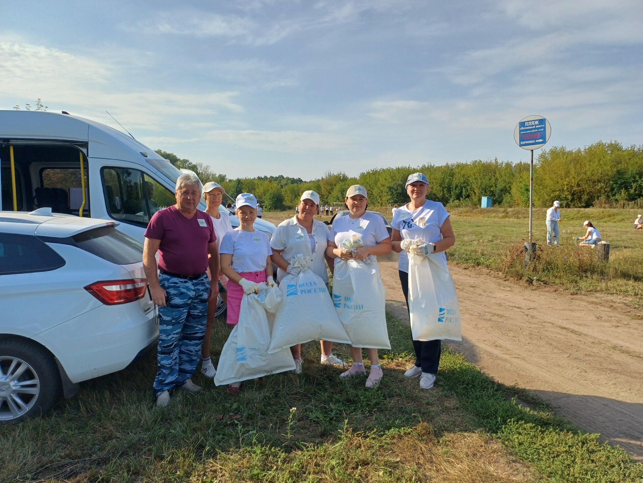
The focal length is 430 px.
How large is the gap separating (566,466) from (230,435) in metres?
2.31

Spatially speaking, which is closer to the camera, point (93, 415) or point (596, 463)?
point (596, 463)

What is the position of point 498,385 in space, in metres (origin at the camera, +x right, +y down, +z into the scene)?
(1.69, 1.37, 4.10)

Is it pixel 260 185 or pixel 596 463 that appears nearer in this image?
pixel 596 463

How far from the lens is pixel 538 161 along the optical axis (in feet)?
147

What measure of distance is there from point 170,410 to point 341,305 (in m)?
1.69

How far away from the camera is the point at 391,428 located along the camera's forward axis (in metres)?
3.25

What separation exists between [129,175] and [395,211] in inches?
149

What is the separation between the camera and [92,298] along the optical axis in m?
3.26

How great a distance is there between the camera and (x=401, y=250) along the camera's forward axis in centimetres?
420

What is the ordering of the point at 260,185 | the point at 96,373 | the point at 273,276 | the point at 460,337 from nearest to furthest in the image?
1. the point at 96,373
2. the point at 460,337
3. the point at 273,276
4. the point at 260,185

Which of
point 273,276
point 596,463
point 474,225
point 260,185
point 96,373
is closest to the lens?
point 596,463

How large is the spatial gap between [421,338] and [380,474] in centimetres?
146

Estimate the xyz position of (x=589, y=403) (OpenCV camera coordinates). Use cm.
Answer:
(240, 145, 383)

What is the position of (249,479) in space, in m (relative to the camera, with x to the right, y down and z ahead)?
(-0.46, 1.51, 2.72)

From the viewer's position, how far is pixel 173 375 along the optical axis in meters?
3.72

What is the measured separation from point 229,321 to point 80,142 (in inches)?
142

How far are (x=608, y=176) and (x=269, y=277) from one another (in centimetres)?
4508

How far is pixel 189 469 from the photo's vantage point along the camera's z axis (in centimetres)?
279

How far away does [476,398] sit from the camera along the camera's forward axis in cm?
376

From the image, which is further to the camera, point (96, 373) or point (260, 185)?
point (260, 185)

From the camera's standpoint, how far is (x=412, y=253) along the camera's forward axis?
396 centimetres

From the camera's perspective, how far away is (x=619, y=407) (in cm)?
376
